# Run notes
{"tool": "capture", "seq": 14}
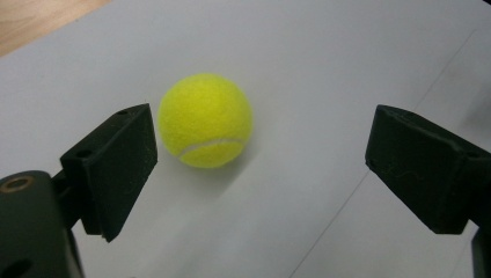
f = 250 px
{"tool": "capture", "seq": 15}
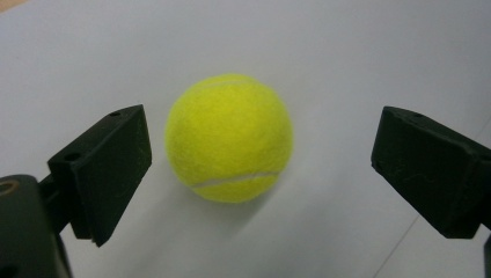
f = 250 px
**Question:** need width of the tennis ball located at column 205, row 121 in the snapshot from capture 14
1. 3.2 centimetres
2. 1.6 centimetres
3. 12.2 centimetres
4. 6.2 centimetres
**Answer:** 4.

